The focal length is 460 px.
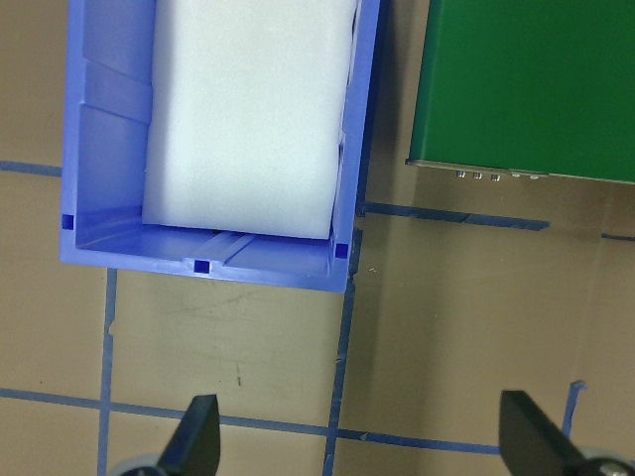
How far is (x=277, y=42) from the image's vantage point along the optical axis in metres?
0.389

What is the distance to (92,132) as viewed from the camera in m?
0.318

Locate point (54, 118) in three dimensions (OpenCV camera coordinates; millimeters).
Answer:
(-256, -115, 439)

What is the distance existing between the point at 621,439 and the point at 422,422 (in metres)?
0.202

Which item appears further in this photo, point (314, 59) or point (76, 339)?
point (76, 339)

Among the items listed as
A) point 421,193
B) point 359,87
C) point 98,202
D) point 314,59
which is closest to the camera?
point 359,87

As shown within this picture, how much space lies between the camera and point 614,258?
0.437m

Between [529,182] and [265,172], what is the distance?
0.246m

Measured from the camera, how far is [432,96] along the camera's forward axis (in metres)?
0.357

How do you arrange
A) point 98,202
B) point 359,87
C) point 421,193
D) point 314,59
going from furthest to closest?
point 421,193, point 314,59, point 98,202, point 359,87

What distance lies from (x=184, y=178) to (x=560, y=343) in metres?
0.391

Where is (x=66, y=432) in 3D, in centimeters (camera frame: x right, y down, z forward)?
(-26.9, 20.6, 48.4)

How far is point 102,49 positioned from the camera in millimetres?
320

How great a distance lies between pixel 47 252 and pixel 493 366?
0.459m

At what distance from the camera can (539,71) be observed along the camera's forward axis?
0.351 metres

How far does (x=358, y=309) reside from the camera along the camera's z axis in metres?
0.453

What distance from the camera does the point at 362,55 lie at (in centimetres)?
29.1

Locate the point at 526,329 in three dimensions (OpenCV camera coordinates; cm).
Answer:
(20.1, 9.0, 45.0)

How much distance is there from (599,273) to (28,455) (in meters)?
0.617

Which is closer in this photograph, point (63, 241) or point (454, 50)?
point (63, 241)

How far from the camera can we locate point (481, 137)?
0.358 meters

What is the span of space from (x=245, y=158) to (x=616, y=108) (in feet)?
0.984

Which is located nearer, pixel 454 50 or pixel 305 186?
pixel 454 50
